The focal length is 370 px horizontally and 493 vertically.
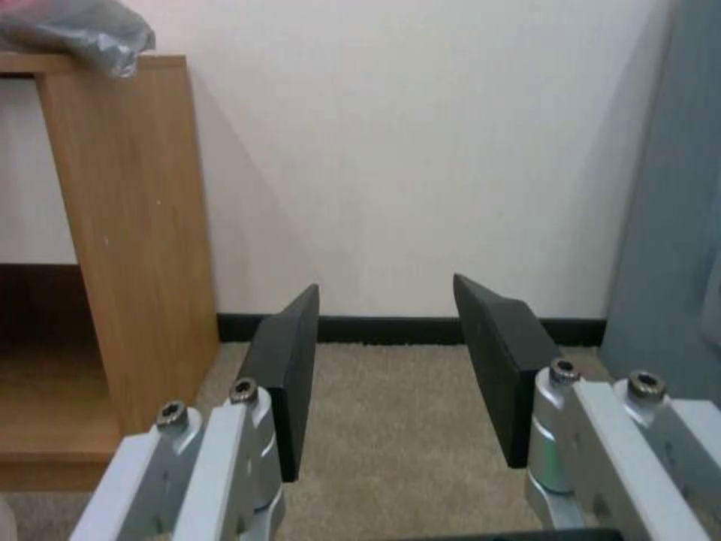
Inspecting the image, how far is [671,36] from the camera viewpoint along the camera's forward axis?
0.590m

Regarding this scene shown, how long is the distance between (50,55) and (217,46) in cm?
31.7

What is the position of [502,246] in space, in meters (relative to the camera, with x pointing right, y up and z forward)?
(0.280, 0.038, 0.726)

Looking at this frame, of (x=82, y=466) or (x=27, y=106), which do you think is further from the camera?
(x=82, y=466)

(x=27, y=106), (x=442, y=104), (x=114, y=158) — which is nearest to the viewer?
(x=27, y=106)

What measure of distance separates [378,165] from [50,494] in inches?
25.63

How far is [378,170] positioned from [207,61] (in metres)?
0.339

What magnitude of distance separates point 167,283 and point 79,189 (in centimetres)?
20.5

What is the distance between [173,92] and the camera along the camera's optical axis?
604 millimetres

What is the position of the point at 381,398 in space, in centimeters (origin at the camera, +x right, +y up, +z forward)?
(4.1, -18.4, 71.2)

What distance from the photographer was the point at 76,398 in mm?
593

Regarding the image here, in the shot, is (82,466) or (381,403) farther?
(381,403)

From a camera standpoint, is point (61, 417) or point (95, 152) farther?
point (61, 417)

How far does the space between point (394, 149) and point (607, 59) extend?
1.219ft

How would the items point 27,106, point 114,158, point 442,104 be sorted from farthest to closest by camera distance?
point 442,104 → point 114,158 → point 27,106

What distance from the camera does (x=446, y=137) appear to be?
66.7 cm

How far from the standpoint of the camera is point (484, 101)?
25.35 inches

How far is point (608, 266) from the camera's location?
721 mm

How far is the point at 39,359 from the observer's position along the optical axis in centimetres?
65.9

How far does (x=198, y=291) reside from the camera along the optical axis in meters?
0.698

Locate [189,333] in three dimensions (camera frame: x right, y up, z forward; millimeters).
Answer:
(-312, -85, 667)

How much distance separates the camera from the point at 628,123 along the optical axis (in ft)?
2.099

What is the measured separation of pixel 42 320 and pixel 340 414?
0.636m
